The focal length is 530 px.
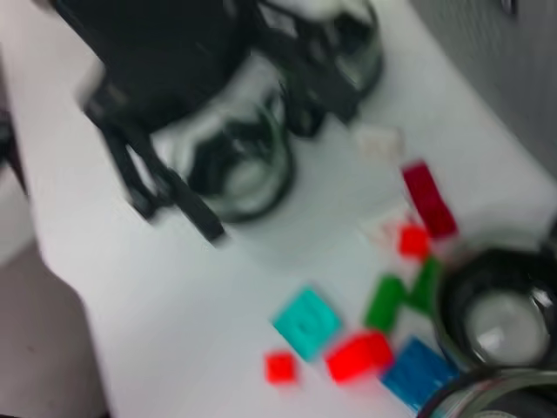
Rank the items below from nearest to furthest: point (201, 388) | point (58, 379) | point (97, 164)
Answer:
point (201, 388), point (97, 164), point (58, 379)

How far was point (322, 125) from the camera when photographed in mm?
381

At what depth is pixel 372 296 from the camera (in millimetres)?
317

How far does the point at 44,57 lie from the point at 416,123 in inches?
14.22

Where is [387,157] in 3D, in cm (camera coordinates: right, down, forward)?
(6.9, -3.7, 35.1)

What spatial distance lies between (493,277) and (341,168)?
12.3cm

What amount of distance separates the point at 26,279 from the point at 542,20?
67.5 cm

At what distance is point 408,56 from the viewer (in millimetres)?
380

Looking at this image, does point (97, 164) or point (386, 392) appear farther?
point (97, 164)

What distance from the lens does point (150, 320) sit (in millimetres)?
356

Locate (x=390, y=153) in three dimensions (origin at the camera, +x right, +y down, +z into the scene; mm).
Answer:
(71, -39, 351)

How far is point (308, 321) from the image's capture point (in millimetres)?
316

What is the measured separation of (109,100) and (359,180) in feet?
0.590

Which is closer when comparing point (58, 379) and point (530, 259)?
point (530, 259)

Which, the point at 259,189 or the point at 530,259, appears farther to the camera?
the point at 259,189

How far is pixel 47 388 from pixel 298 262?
2.361 feet

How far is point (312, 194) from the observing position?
35.9 centimetres

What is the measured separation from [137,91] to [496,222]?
216 millimetres

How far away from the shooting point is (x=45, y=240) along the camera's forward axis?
41.0 cm

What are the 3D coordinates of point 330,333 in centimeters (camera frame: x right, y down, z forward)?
(2.7, 7.1, 30.9)

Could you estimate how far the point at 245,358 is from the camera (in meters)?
0.325

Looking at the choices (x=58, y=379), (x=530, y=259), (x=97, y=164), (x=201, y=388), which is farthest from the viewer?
(x=58, y=379)

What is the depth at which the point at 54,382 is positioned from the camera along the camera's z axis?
88.0 centimetres
